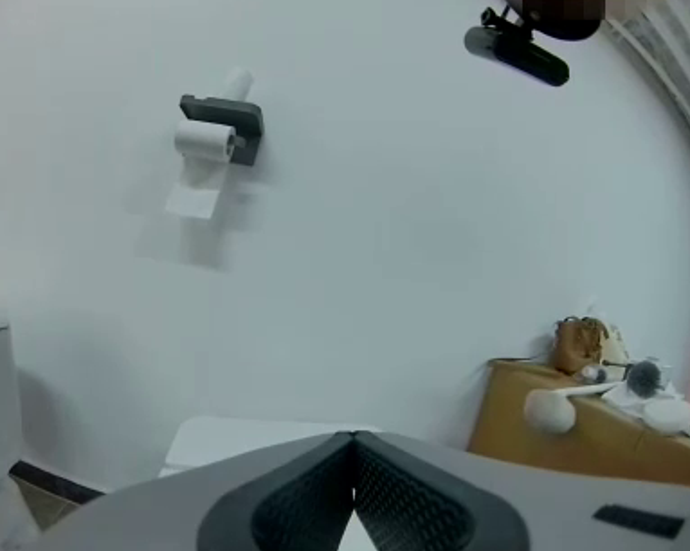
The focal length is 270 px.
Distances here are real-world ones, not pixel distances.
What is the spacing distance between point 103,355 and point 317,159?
0.680 m

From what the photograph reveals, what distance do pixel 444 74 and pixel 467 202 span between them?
378 mm

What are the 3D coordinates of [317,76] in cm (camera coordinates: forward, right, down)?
(59.6, -6.7, -48.8)

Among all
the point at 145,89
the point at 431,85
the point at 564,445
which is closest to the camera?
the point at 564,445

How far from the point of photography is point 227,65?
554 millimetres

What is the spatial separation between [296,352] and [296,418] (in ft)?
0.560

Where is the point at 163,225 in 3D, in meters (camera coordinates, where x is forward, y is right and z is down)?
(0.537, -0.397, -0.115)

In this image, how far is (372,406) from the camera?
0.632m

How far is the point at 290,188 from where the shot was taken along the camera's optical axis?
0.591 metres

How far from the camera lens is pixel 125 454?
1.656 ft

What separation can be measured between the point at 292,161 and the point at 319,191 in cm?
9.2

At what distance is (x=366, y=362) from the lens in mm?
628

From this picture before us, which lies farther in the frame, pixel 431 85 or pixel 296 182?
pixel 431 85

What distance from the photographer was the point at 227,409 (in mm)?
565

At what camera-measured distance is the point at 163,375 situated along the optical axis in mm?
535

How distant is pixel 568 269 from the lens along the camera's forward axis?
2.499 ft

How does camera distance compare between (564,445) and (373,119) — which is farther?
(373,119)

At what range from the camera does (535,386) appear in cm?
53.3

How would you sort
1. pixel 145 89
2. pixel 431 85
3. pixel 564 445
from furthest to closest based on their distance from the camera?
pixel 431 85 > pixel 145 89 > pixel 564 445

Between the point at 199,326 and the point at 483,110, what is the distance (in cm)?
93.9

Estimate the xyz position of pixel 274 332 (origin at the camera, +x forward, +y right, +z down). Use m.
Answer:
(0.586, -0.157, 0.125)

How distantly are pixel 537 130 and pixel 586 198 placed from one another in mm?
316
